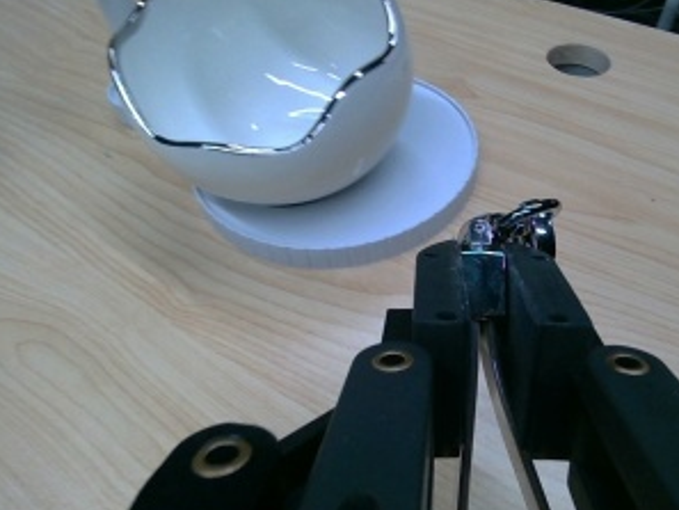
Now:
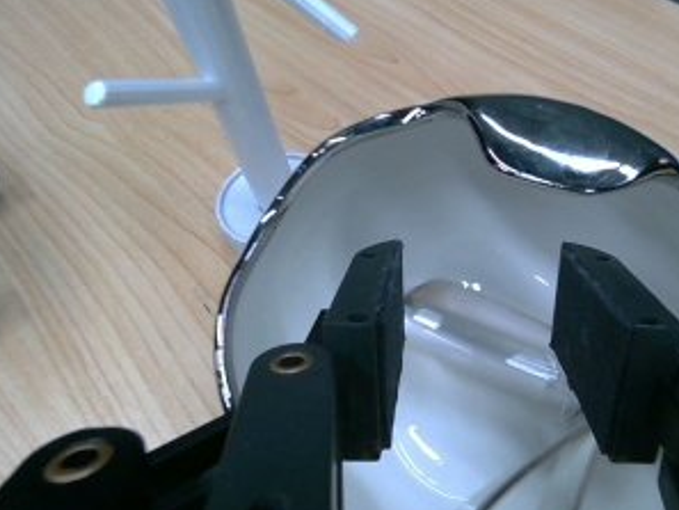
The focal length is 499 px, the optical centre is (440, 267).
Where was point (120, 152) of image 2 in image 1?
[24, 84]
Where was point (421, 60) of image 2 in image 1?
hidden
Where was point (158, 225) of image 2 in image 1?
[63, 119]
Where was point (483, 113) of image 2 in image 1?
out of view
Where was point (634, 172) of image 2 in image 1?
out of view
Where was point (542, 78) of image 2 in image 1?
hidden
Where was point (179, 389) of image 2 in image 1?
[90, 196]
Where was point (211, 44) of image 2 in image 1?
out of view
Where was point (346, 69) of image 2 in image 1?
hidden
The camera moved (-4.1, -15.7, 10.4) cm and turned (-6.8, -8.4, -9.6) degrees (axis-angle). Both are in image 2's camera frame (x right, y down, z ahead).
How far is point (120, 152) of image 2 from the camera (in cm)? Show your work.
Same point in image 1: (24, 84)
Lens distortion: small
Without the rotation = (24, 84) rotated by (6.8, 8.4, 9.6) degrees = (154, -23)
Parallax in y = -23 - 152 = -175 px
Pixels from centre = -23 - 267 = -290 px
Depth = (focal length × move down - pixels from centre × move ahead) / parallax = (499 × (-15.7) - (-290) × 10.4) / (-175) = (-7834.3 - (-3016)) / (-175) = -4818.3 / (-175) = 27.5 cm
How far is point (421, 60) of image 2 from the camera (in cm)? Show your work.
Same point in image 1: hidden, so can't triangulate
Depth by eye ≈ 30.9 cm
